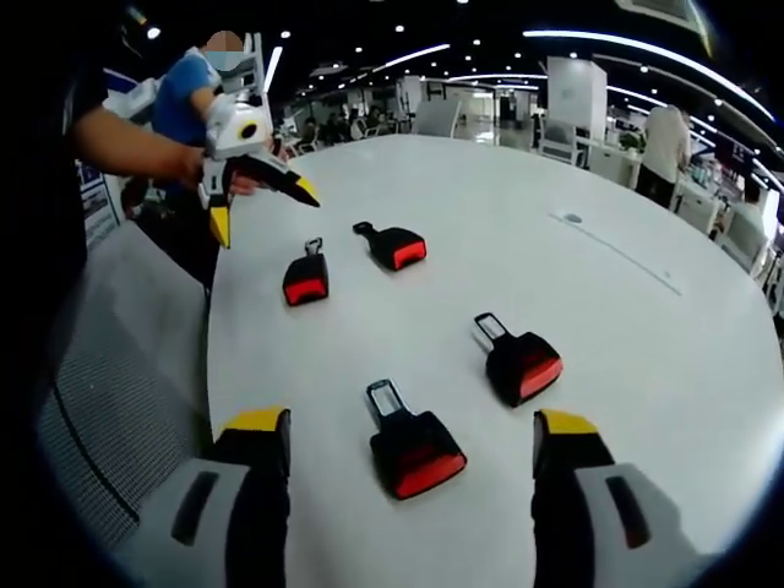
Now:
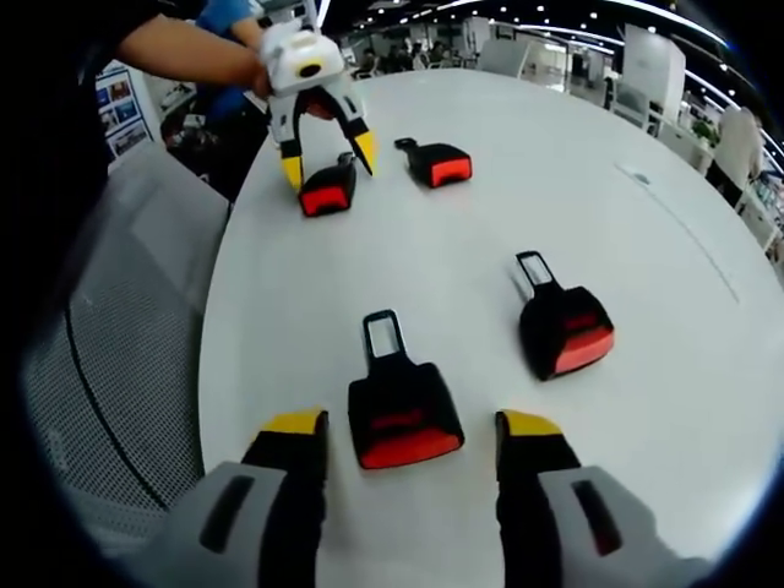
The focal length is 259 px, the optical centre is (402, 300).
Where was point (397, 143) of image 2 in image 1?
[355, 228]
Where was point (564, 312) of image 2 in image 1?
[519, 353]
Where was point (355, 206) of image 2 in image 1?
[332, 292]
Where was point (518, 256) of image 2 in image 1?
[476, 319]
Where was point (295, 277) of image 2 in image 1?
[293, 361]
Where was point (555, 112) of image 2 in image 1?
[488, 168]
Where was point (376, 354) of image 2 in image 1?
[383, 414]
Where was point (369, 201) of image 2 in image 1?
[343, 287]
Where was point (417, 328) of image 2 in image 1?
[409, 390]
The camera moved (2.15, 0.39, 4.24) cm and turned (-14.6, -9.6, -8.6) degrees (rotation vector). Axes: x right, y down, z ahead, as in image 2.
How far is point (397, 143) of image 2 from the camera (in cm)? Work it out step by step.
Same point in image 1: (355, 228)
Lens distortion: too large to triangulate
Depth by eye ~ 31.8 cm
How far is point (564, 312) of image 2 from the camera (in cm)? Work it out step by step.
Same point in image 1: (519, 353)
Lens distortion: too large to triangulate
Depth by eye ~ 12.1 cm
